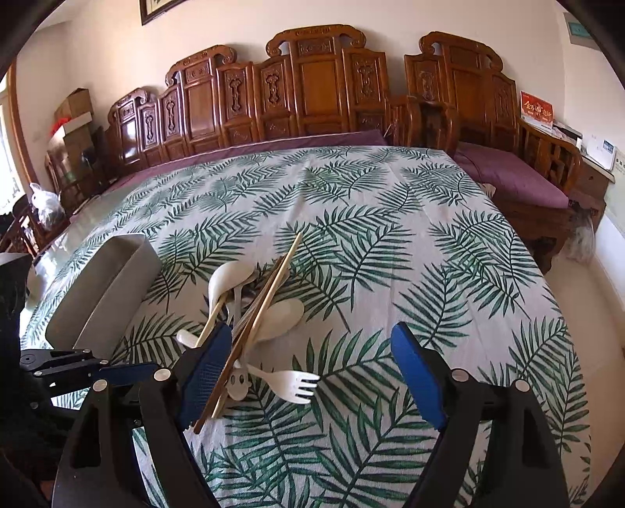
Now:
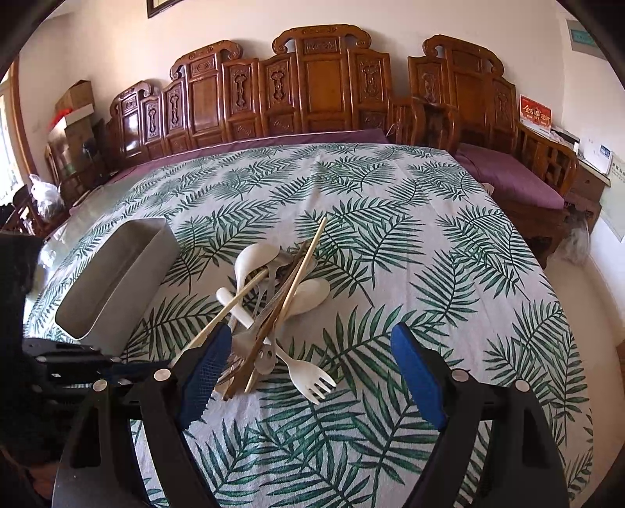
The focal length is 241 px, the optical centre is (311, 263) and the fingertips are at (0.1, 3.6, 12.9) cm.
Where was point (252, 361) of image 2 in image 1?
[223, 385]
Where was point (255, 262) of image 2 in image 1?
[229, 282]
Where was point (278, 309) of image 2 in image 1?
[246, 332]
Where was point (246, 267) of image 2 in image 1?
[219, 287]
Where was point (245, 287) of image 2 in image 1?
[215, 309]
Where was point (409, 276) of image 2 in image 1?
[393, 296]
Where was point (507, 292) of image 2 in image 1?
[505, 310]
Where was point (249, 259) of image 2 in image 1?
[222, 278]
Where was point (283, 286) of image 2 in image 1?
[251, 308]
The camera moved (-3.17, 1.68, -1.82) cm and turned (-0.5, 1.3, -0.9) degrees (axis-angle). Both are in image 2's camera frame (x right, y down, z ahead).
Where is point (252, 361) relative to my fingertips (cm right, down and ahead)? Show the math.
In image 1: (223, 385)
Lens distortion: too large to triangulate
Depth ~ 17.6 cm
Right of the camera ~ -4.6 cm
Down from the camera ~ 7.7 cm
Offset = (right, down, depth) - fingertips = (-4.6, 7.7, 17.6) - (0.1, 3.6, 12.9) = (-4.7, 4.1, 4.7) cm
Between the fingers? no
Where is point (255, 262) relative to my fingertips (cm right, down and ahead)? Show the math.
In image 1: (229, 282)
Lens distortion: too large to triangulate
Depth ~ 24.5 cm
Right of the camera = (x - centre x) * depth / focal length = (255 - 311) * 24.5 / 241 = -5.7 cm
Down from the camera = (y - centre y) * depth / focal length = (262 - 263) * 24.5 / 241 = -0.1 cm
Offset = (right, down, depth) - fingertips = (-5.7, -0.1, 24.5) - (0.1, 3.6, 12.9) = (-5.8, -3.7, 11.6) cm
Between the fingers? no
